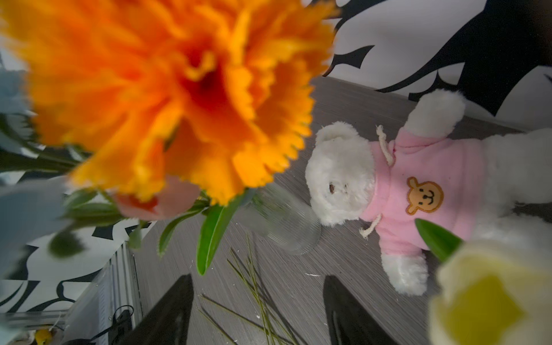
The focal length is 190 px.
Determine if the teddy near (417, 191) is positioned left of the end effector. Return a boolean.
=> false
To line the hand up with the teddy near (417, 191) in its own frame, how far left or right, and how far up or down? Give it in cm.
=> right: 17, then down: 2
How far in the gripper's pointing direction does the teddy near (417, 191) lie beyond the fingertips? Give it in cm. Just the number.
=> 12
